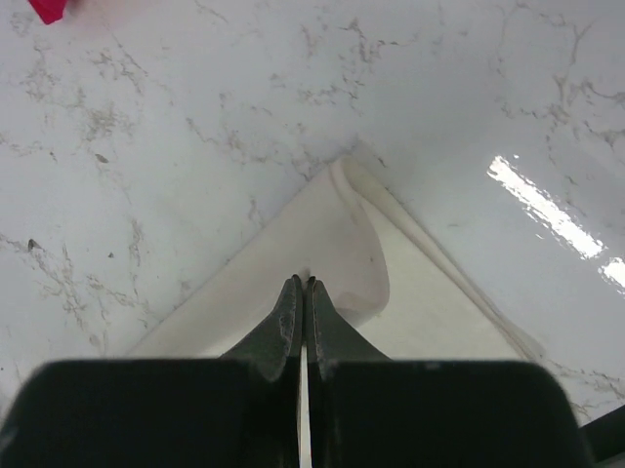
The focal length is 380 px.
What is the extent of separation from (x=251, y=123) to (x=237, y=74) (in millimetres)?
31

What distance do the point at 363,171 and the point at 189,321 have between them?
185mm

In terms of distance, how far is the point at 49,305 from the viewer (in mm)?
369

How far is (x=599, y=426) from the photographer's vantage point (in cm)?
21.6

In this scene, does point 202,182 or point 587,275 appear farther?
point 202,182

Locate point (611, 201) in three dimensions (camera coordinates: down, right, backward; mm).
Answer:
(-17, 149, -187)

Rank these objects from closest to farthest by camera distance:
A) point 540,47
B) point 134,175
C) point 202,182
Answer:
point 540,47 < point 202,182 < point 134,175

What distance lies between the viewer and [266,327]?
0.313ft

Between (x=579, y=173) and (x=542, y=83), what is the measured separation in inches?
1.91

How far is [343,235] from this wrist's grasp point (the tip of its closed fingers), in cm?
9.7

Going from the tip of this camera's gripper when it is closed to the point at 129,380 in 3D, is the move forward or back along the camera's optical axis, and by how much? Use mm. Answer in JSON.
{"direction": "back", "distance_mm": 116}

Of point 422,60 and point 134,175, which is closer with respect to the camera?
point 422,60

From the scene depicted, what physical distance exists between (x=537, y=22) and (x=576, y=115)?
48mm

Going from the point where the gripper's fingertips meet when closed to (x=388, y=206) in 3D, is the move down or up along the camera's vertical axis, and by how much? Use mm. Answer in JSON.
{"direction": "up", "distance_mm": 38}

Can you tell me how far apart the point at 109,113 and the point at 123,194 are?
6.2cm

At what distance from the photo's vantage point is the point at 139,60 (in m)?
0.27

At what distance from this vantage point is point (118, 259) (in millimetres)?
319

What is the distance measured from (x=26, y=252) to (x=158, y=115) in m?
0.21

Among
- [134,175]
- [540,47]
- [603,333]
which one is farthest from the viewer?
[134,175]

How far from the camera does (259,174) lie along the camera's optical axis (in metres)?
0.25

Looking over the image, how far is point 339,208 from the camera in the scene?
0.24 meters

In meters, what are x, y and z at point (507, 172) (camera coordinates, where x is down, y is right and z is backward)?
(-0.033, 0.104, -0.201)

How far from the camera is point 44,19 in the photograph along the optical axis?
259 millimetres

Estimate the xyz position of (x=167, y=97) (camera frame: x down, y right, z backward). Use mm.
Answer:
(-96, -100, -264)

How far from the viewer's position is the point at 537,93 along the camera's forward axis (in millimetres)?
187

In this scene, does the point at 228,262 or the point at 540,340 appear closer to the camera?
the point at 540,340

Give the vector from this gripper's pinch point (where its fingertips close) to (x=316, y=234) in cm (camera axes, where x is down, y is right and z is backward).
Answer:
(-2.1, 0.6, -9.8)
